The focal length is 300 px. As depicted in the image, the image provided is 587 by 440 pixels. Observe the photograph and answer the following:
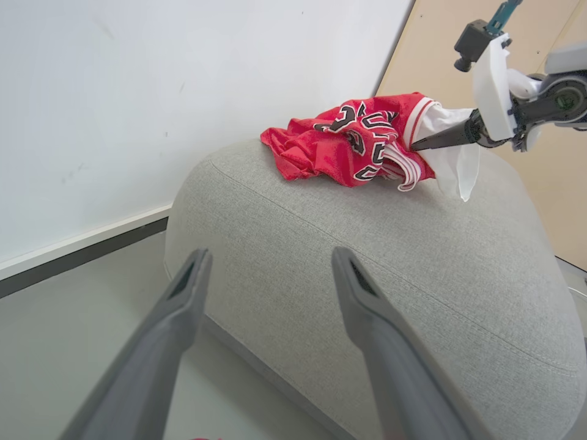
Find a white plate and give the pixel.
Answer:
[490, 88]

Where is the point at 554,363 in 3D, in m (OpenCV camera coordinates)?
(0.243, 0.135, 0.299)

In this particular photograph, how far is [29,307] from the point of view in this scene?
45.4cm

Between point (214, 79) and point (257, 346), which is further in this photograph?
point (214, 79)

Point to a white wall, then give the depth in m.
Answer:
[55,91], 0.376 m

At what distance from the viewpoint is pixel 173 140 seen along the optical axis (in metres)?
0.616

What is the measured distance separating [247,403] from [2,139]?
1.682ft

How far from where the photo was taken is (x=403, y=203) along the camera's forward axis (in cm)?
39.7

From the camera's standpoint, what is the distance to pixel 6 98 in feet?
1.079

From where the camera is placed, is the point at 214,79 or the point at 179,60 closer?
the point at 179,60

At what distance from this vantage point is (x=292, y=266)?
13.89 inches

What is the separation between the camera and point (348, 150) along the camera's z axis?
0.375 m

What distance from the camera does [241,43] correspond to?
2.097ft

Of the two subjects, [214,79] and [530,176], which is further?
[530,176]

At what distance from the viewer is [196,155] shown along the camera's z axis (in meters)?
0.707

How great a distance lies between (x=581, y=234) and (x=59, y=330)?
1699 millimetres

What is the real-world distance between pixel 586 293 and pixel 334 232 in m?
1.277

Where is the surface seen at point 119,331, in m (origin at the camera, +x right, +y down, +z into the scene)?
(-0.291, 0.187, 0.477)

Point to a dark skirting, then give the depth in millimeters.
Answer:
(26, 278), 471 millimeters

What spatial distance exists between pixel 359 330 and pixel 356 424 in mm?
374
